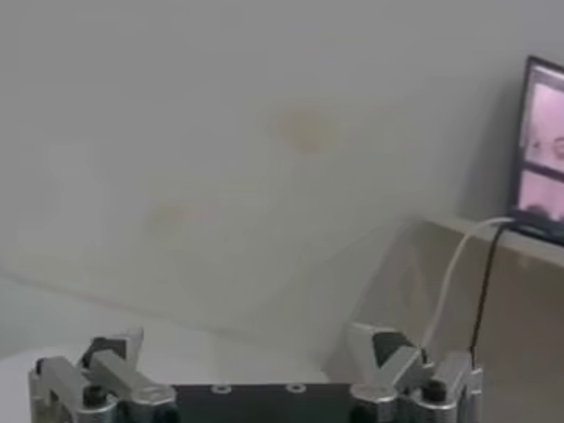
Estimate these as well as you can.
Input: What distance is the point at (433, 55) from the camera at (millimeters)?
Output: roughly 773 mm
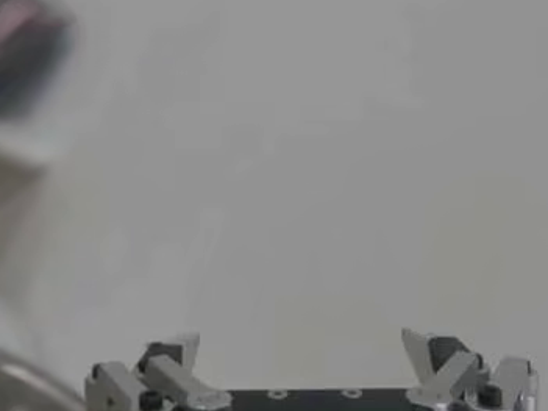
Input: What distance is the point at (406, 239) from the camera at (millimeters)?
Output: roughly 572 mm
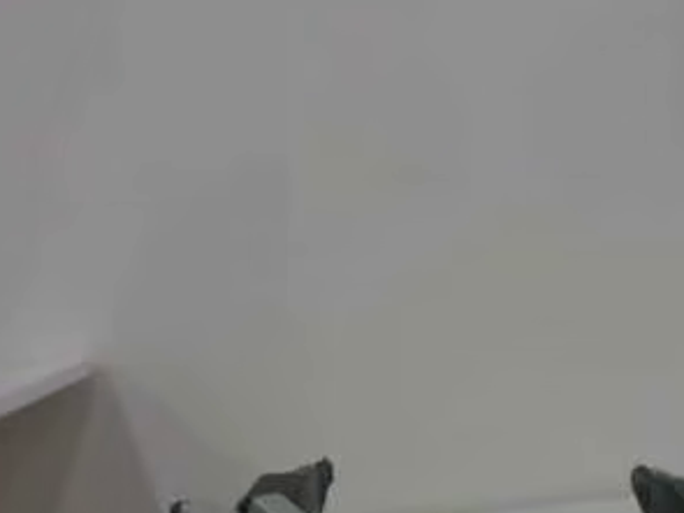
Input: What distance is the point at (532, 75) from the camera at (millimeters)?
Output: roughly 664 mm
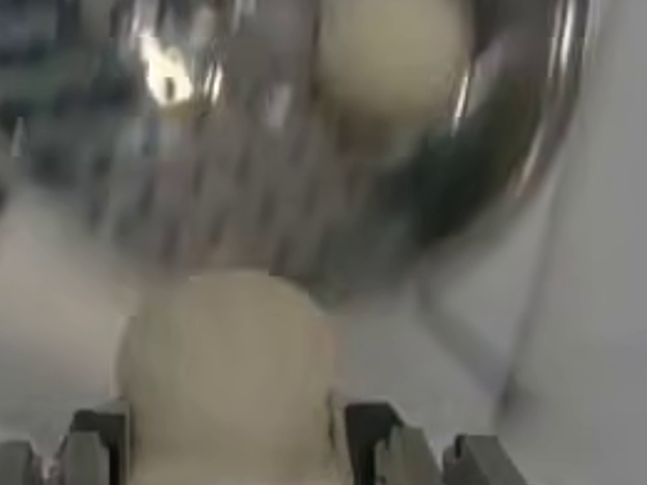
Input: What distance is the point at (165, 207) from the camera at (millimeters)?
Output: roughly 352 mm
